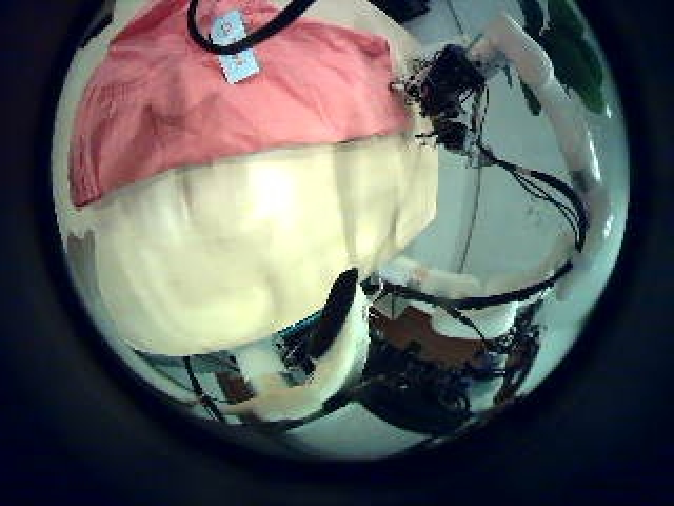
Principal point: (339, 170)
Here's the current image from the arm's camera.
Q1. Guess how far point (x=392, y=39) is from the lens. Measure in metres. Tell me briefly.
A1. Roughly 0.378 m.

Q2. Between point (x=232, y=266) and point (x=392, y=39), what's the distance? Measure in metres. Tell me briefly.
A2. Approximately 0.649 m.

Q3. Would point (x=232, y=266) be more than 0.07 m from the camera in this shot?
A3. yes

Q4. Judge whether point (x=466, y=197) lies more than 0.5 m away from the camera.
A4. yes

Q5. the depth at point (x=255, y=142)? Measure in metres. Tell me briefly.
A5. I'd estimate 0.170 m.

